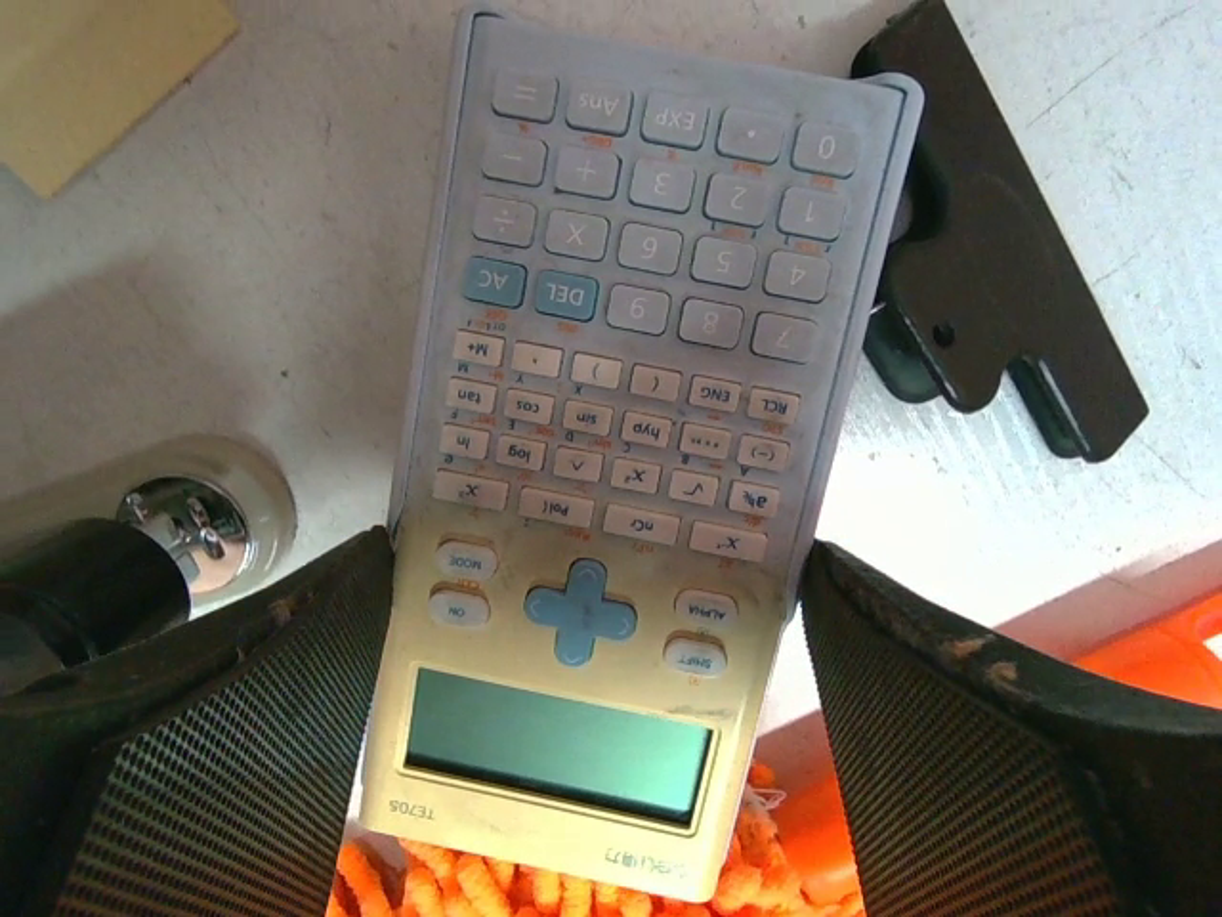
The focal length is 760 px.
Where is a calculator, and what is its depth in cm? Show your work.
Position in the image: (663, 224)
Endpoints: (562, 872), (691, 55)
Size in pixels = sqrt((691 - 562)^2 + (872 - 55)^2) = 827 px
True size: about 13.8 cm
Depth = focal length * true size / size in pixels = 760 * 13.8 / 827 = 12.7 cm
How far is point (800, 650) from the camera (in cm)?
18.7
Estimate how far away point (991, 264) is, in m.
0.147
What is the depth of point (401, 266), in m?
0.154
